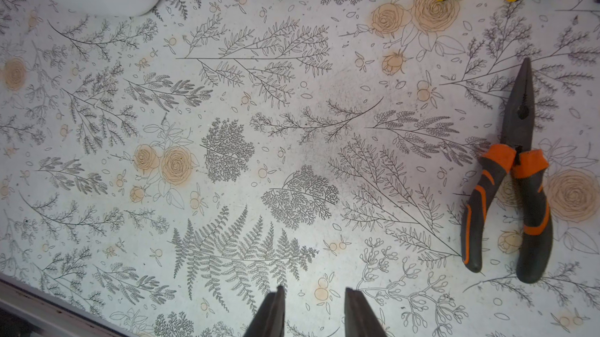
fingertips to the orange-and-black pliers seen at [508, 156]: 0.187 metres
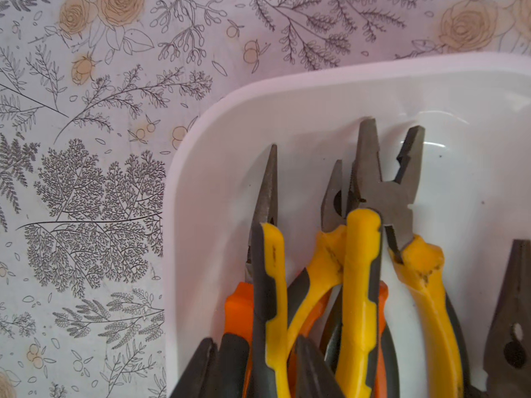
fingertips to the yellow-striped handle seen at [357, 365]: 0.044 metres
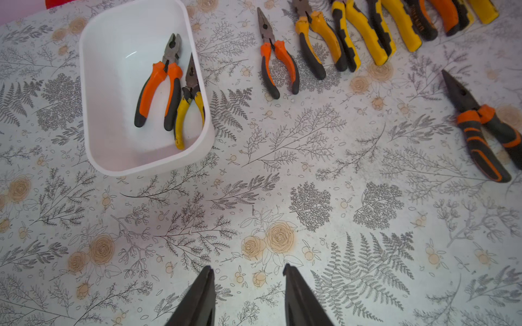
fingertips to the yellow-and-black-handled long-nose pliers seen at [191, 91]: 0.268 metres
